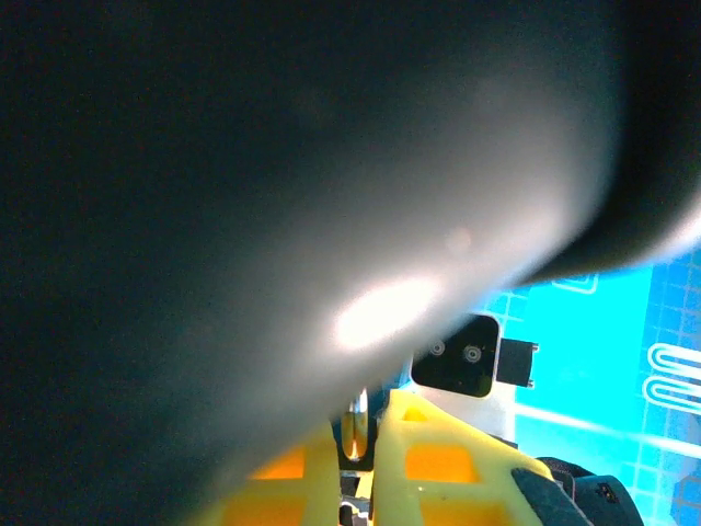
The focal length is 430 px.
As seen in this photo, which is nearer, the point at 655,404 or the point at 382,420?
the point at 382,420

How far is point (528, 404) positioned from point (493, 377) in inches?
21.50

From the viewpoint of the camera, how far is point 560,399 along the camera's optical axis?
0.682 m

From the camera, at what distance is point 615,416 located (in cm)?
67.7

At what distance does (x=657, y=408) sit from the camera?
0.676 meters

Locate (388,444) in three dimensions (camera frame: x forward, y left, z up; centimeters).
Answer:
(6.8, -0.6, -2.9)

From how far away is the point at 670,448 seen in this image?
669 millimetres

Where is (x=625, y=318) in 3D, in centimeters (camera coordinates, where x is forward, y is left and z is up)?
(69.4, -45.3, -9.2)

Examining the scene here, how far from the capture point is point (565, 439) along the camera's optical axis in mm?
675

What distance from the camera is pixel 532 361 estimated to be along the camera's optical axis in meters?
0.220

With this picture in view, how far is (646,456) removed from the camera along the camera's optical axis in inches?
26.31

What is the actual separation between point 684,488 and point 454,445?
33.22 inches

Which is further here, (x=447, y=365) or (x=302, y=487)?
(x=447, y=365)

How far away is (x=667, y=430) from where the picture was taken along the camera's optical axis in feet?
2.204

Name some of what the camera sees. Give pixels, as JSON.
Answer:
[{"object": "blurred box wall", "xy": [275, 219]}]

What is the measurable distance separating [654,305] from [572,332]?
0.473 ft

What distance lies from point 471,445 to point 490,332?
0.157 meters

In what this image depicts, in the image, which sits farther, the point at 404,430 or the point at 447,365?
the point at 447,365
